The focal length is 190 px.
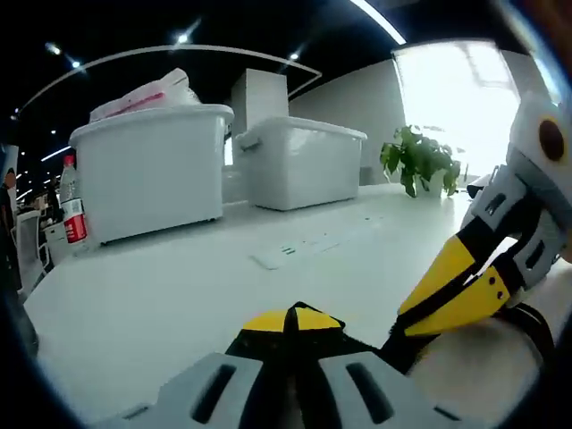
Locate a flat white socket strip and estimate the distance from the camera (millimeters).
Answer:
[290, 250], 246 millimeters

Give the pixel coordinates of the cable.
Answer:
(536,326)

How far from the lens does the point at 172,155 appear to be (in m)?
0.328

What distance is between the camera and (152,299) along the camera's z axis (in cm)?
13.3

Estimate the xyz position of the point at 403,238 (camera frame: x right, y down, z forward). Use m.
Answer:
(0.171, 0.031, 0.253)

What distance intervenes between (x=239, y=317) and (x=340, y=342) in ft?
0.288

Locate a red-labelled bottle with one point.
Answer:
[70, 210]

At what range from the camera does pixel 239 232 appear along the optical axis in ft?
1.111

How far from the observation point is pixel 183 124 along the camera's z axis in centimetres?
32.0

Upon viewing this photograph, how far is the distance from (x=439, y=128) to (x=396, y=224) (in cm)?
62.2

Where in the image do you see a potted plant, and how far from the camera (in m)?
[416, 165], 0.630 m

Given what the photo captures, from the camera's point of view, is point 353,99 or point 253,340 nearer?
point 253,340

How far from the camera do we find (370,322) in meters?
0.109

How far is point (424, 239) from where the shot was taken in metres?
0.234

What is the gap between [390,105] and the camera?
6.742 feet

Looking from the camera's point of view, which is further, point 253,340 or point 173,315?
point 173,315

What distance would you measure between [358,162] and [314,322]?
63.0cm

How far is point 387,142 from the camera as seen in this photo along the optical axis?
7.424ft

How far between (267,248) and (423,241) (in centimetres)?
22.8

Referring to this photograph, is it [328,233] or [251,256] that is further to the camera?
[328,233]

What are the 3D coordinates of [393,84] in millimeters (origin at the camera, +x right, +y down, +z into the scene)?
(1448, -1902, 1891)
